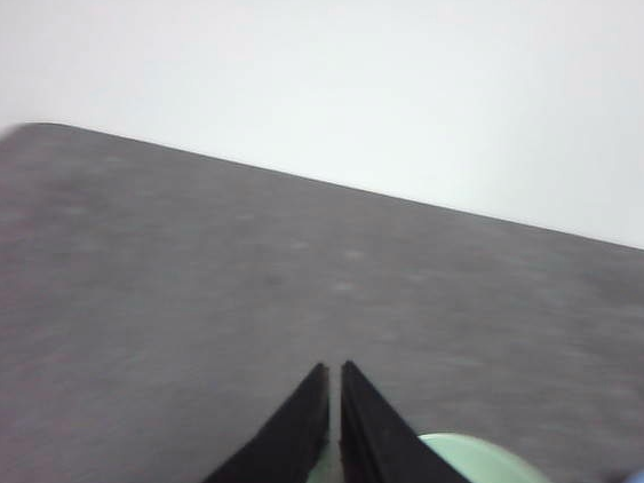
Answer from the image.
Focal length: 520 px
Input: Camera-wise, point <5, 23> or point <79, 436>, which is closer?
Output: Point <79, 436> is nearer the lens.
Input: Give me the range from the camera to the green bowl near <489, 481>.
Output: It's 32.8 cm away.
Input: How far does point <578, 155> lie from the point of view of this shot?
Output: 78.0 cm or so.
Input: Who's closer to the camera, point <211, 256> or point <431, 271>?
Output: Point <211, 256> is closest.
